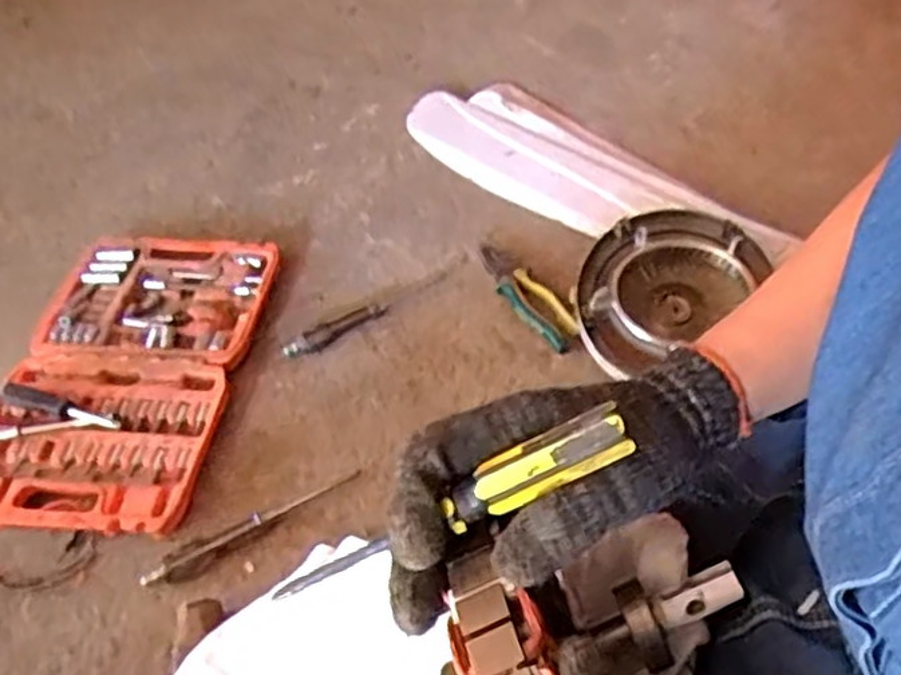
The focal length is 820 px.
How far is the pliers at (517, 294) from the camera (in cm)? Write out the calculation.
Opposite edges: (482, 242), (561, 355)
Real size across the view ≈ 16.6 cm
Size in the image = √((561 − 482)² + (355 − 242)²) = 138 px
Distance = focal length × real size / size in the image = 820 × 16.6 / 138 = 98.6 cm
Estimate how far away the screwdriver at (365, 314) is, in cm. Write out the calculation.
Opposite edges: (285, 357), (440, 271)
Real size across the view ≈ 20.9 cm
Size in the image = √((440 − 285)² + (357 − 271)²) = 177 px
Distance = focal length × real size / size in the image = 820 × 20.9 / 177 = 96.8 cm
